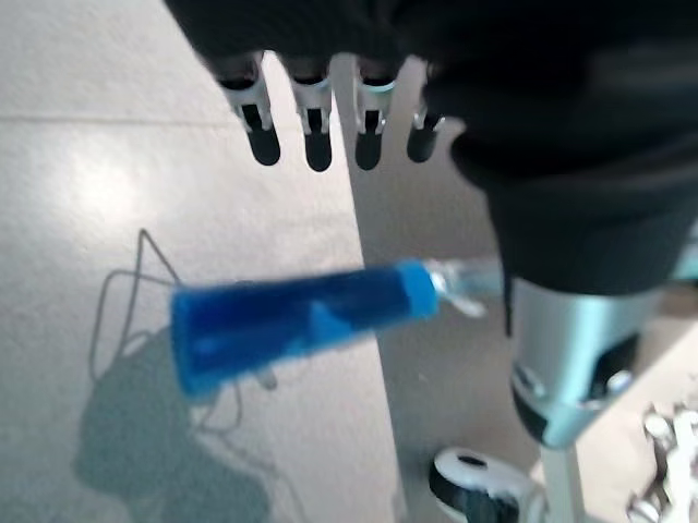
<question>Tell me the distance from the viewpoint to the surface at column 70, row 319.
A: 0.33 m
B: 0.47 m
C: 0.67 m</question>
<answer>A</answer>
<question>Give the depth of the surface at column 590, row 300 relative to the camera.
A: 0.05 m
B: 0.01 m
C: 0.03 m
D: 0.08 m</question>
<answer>D</answer>
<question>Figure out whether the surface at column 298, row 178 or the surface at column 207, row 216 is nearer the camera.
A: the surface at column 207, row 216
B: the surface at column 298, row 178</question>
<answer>A</answer>
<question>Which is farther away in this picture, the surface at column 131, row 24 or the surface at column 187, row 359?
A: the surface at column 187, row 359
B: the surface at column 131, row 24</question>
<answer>B</answer>
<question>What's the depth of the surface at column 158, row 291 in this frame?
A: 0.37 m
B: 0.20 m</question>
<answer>A</answer>
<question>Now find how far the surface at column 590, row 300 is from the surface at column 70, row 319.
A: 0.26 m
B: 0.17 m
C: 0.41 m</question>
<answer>C</answer>
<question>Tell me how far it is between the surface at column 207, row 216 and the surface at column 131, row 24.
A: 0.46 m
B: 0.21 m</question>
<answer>B</answer>
